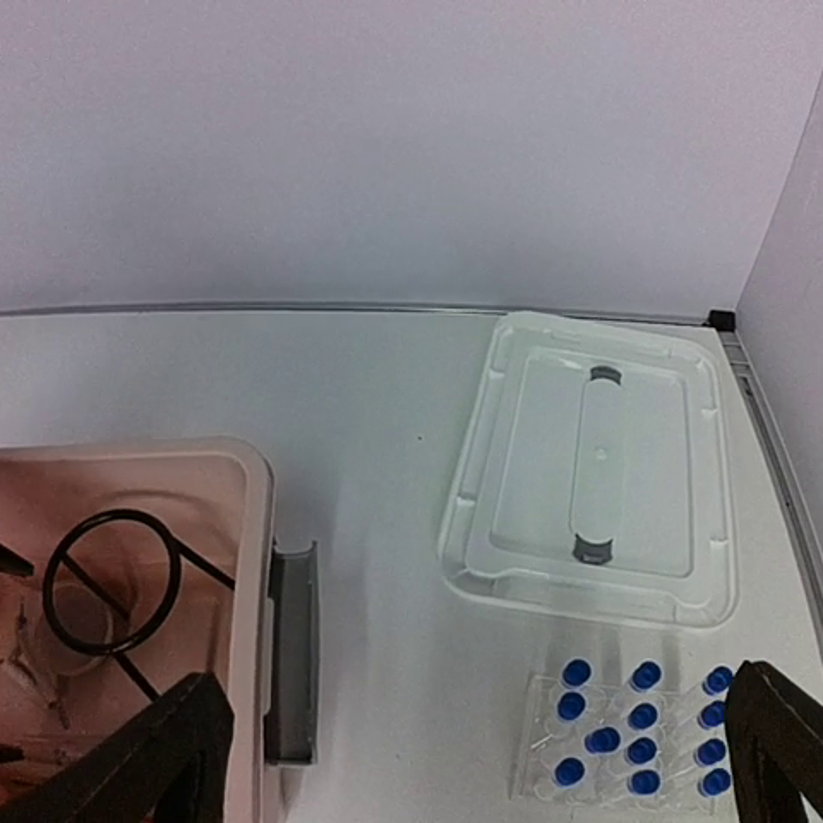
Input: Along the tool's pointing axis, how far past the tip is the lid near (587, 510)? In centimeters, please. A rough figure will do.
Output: 29 centimeters
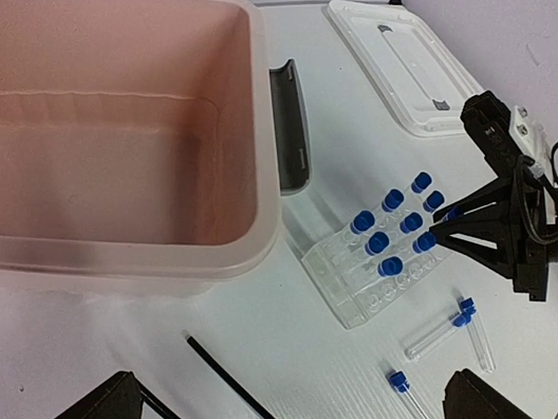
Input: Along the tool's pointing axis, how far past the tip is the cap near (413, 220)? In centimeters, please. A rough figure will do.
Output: 17 centimeters
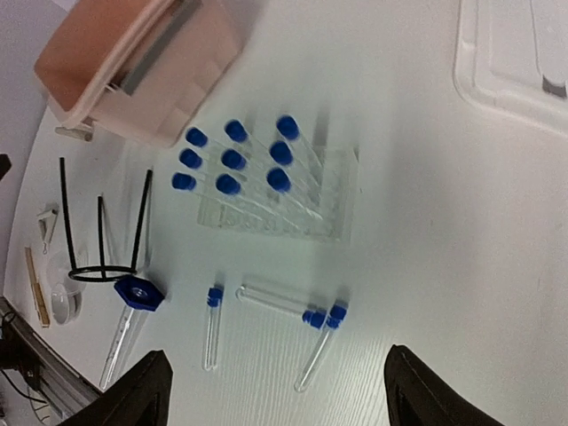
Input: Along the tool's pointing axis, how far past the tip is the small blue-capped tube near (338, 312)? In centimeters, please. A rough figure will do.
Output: 11 centimeters
